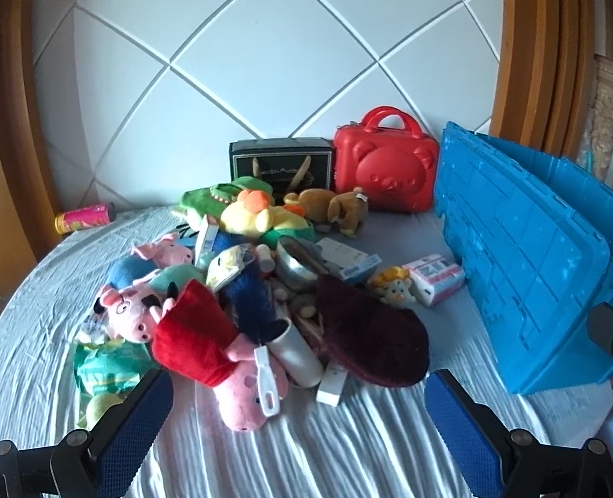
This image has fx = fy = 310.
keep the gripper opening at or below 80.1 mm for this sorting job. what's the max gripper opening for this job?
the gripper opening should be 80.1 mm at most.
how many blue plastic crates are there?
there's just one blue crate.
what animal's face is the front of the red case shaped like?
it's shaped like a bear's face, with round ears.
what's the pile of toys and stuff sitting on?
it's all on a light grey-blue, wrinkled sheet in front of a padded white panel.
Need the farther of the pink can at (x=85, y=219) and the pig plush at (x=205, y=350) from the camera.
pink can
